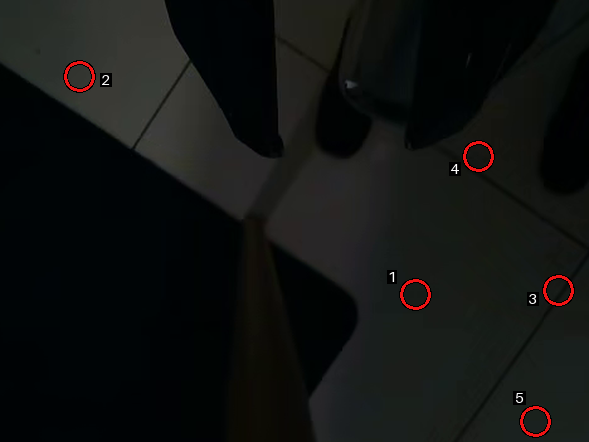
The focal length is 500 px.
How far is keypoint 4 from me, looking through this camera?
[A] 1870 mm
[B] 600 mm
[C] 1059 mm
[B]
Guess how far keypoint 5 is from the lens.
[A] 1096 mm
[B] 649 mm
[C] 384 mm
[B]
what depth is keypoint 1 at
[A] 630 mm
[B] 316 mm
[A]
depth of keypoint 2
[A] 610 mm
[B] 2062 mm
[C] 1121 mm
[A]
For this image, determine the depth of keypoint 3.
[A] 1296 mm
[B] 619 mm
[B]
